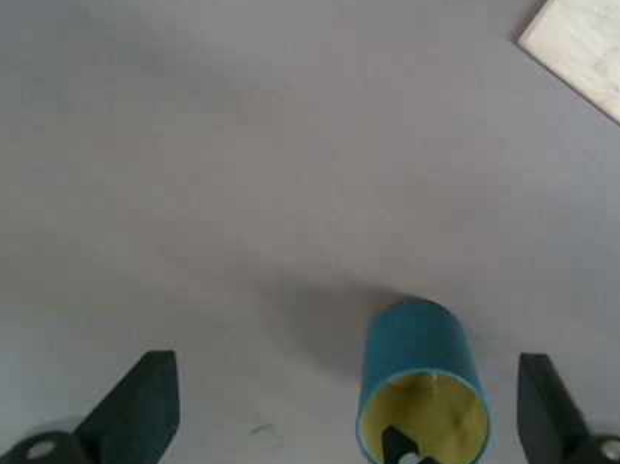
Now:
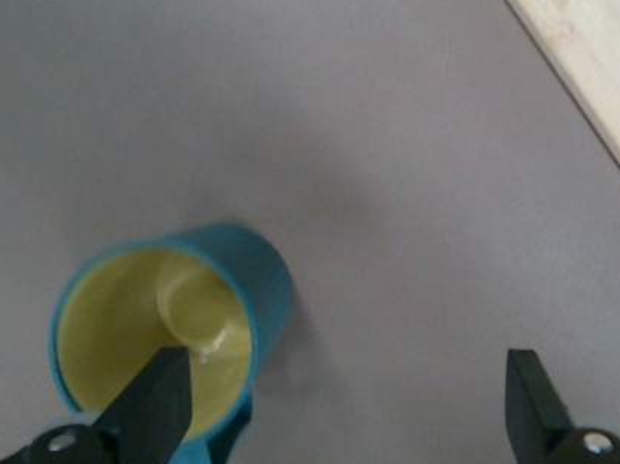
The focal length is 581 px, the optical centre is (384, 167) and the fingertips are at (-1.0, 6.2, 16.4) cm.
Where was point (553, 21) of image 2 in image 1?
[600, 88]
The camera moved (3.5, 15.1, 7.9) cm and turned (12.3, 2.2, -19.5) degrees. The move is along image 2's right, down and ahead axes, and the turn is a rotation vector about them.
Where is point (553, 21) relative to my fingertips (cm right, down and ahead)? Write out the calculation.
In image 1: (600, 88)
Lens distortion: small
Without the rotation = (600, 88) rotated by (-12.3, -2.2, 19.5) degrees = (570, 284)
Shift in y = 284 - 21 = 263 px
Pixels from centre = 284 - 167 = 117 px
Depth = (focal length * move down - pixels from centre * move ahead) / shift = (581 * 15.1 - 117 * 7.9) / 263 = (8773.1 - 924.3) / 263 = 7848.8 / 263 = 29.8 cm
Right of the camera = (x - centre x) * depth / focal length = (553 - 384) * 29.8 / 581 = 8.7 cm
Down from the camera = (y - centre y) * depth / focal length = (21 - 167) * 29.8 / 581 = -7.5 cm
Offset = (right, down, depth) - fingertips = (8.7, -7.5, 29.8) - (-1.0, 6.2, 16.4) = (9.7, -13.7, 13.4) cm
Would the fingertips close on that exact spot? no
